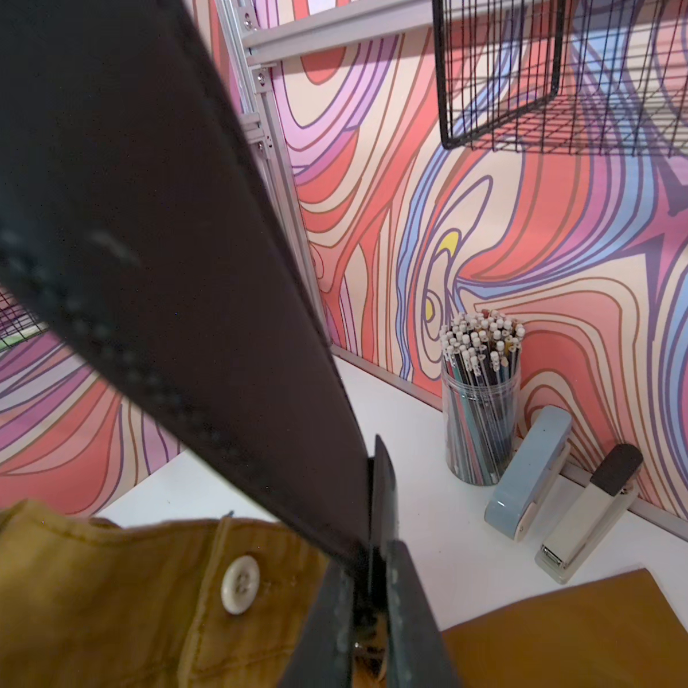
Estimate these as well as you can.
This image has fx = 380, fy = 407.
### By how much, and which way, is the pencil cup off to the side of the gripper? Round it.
right by 11cm

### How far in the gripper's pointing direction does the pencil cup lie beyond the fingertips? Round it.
28cm

